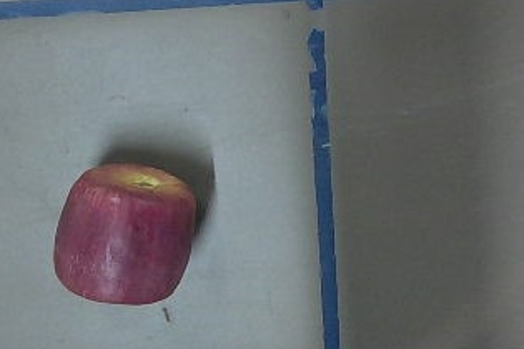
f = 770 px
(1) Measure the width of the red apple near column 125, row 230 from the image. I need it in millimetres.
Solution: 71 mm.
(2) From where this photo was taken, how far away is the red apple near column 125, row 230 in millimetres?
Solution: 398 mm.
